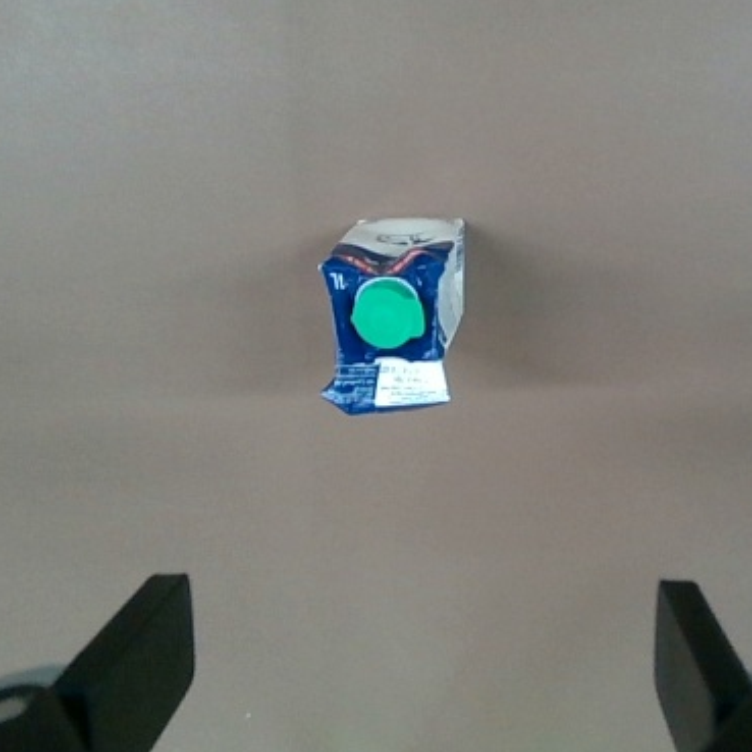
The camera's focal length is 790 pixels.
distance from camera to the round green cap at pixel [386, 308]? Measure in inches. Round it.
I'd say 15 inches.
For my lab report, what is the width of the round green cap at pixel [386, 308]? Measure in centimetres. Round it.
Around 3 centimetres across.
